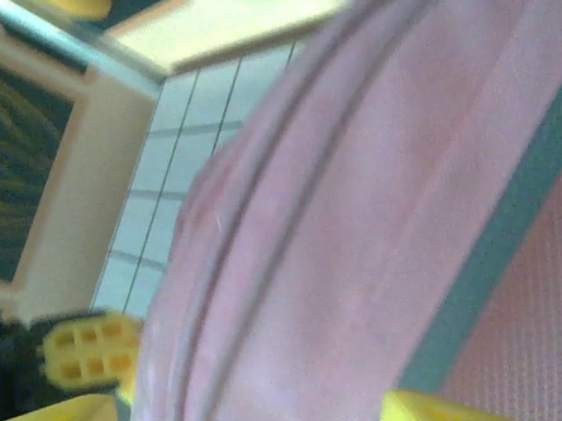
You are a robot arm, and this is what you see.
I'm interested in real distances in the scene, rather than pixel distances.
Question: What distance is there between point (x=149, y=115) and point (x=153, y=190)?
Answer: Approximately 0.197 m

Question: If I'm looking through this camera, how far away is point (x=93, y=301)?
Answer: Approximately 0.768 m

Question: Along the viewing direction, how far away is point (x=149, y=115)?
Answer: Approximately 0.875 m

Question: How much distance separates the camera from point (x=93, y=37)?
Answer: Approximately 0.774 m

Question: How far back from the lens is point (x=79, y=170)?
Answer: Approximately 0.795 m

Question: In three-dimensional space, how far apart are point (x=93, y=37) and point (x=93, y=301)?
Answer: Approximately 0.418 m

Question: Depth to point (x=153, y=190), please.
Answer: Approximately 0.740 m

